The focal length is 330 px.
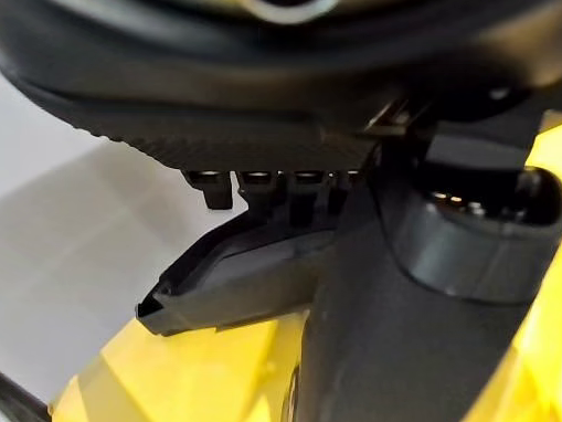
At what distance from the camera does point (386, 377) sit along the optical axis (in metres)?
0.066

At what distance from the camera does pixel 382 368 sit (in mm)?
65

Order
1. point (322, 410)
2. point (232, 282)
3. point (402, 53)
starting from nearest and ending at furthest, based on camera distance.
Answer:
1. point (402, 53)
2. point (322, 410)
3. point (232, 282)

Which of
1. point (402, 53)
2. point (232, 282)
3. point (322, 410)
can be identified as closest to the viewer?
point (402, 53)

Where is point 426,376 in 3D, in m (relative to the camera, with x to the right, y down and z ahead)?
(0.029, 0.033, 0.064)

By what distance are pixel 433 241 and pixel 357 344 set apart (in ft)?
0.087

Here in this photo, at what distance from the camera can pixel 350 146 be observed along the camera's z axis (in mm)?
73

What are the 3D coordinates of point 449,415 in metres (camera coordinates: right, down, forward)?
(0.035, 0.043, 0.067)

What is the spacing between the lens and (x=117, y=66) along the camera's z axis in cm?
5.3

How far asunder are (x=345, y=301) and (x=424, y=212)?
25 mm

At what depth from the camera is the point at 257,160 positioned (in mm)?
87

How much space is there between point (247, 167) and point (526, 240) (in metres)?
0.064

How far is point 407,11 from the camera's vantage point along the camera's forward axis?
4.6 centimetres

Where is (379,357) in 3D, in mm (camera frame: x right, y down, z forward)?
(20, 29, 65)

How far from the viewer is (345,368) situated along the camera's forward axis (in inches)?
2.68

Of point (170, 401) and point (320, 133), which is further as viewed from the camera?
point (170, 401)

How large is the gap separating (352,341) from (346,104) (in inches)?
1.80

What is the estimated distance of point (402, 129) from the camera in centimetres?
6.2

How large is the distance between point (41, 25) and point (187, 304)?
0.100 m

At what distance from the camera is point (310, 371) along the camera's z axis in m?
0.075

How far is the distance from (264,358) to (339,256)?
0.073 meters

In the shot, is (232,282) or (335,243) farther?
(232,282)

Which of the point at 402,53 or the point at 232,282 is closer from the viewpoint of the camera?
the point at 402,53
